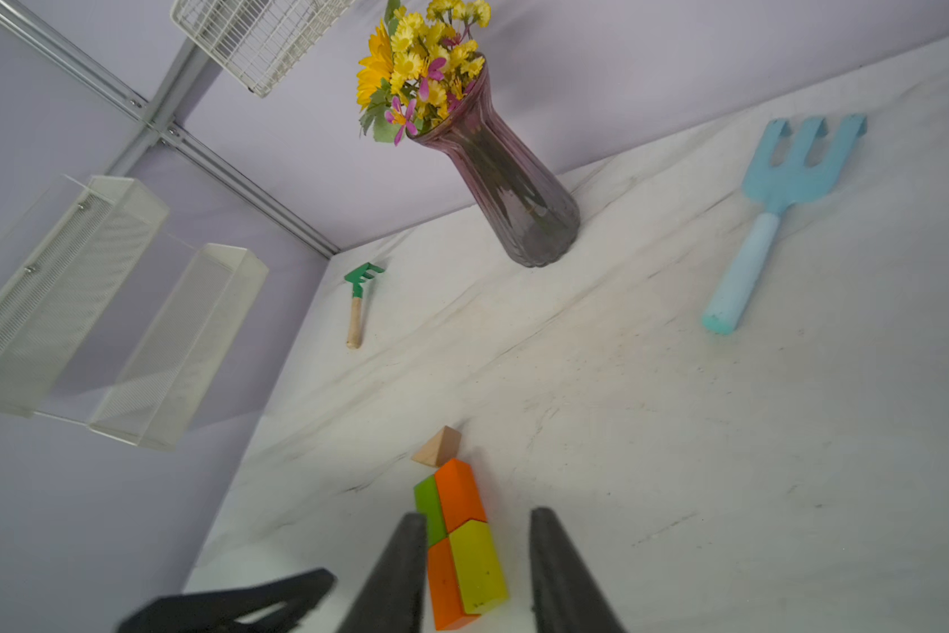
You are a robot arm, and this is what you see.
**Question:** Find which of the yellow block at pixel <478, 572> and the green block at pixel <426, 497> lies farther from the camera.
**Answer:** The green block

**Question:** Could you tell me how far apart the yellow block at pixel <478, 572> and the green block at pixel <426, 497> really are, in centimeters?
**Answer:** Roughly 9.2 centimeters

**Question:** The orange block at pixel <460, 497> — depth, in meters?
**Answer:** Roughly 0.365 meters

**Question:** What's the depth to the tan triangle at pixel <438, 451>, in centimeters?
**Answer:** Roughly 40.9 centimeters

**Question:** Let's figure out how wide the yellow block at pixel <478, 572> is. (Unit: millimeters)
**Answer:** Roughly 38 millimeters

